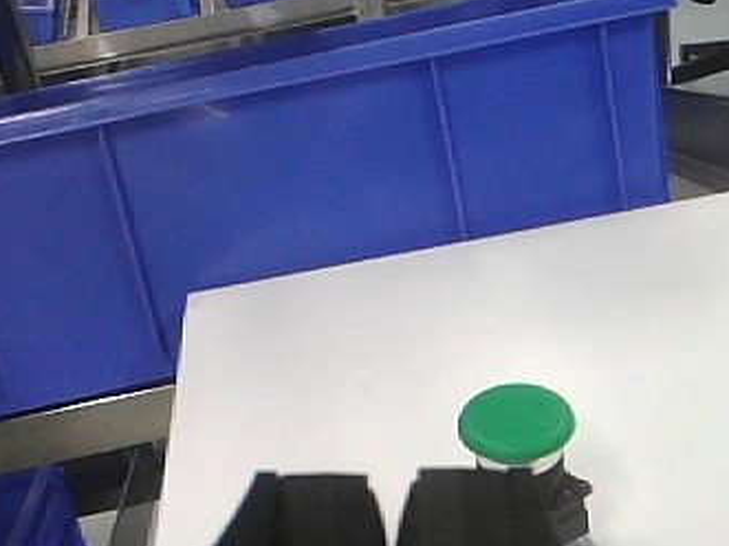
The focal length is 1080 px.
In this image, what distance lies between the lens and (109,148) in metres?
0.607

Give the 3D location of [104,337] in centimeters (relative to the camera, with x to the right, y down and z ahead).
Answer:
(-15.2, 3.8, 64.4)

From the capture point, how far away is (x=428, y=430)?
0.463 m

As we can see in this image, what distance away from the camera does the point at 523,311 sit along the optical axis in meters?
0.546

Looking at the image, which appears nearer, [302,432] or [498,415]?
[498,415]

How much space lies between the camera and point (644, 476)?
40.6 cm

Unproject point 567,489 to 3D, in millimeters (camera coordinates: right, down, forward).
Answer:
(63, 68, 339)

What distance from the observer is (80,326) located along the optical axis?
0.640 m

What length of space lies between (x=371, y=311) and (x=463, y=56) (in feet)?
0.517

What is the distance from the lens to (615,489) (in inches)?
15.84

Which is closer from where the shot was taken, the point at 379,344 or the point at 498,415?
the point at 498,415

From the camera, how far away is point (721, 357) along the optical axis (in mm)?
473

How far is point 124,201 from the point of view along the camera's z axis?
61.8 cm

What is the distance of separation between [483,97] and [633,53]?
3.65 inches

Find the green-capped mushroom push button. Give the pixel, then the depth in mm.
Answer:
[516,423], 337 mm

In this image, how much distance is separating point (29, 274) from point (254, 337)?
149 millimetres

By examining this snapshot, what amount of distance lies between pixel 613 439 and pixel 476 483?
13.39 inches

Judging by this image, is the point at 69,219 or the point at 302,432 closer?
the point at 302,432
